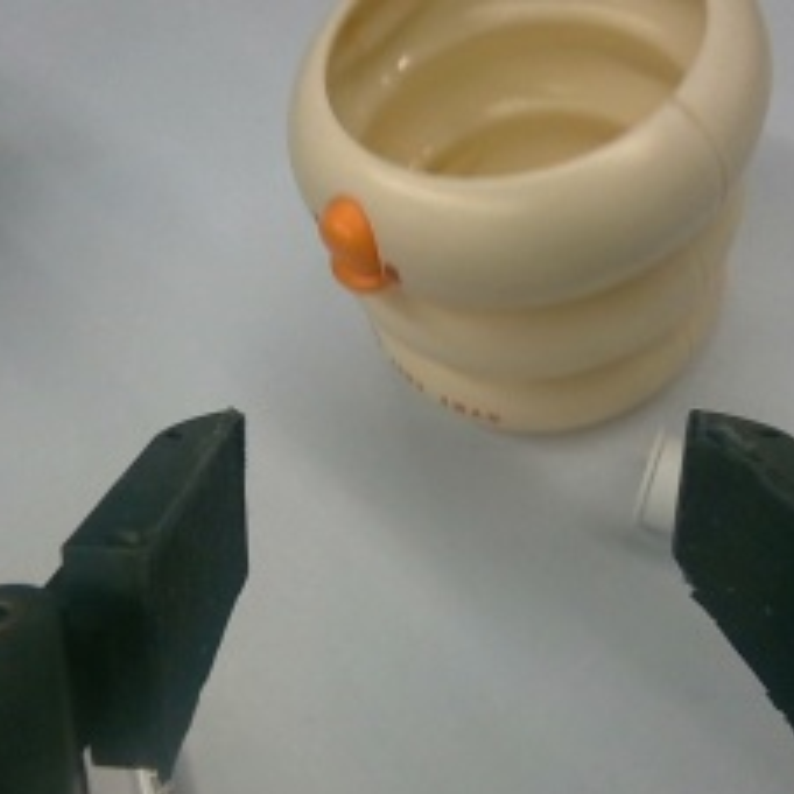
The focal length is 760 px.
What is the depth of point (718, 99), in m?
0.138
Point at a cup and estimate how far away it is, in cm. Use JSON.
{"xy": [529, 211], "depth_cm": 13.7}
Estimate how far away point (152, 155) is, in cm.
31.6
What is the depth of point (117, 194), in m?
0.311
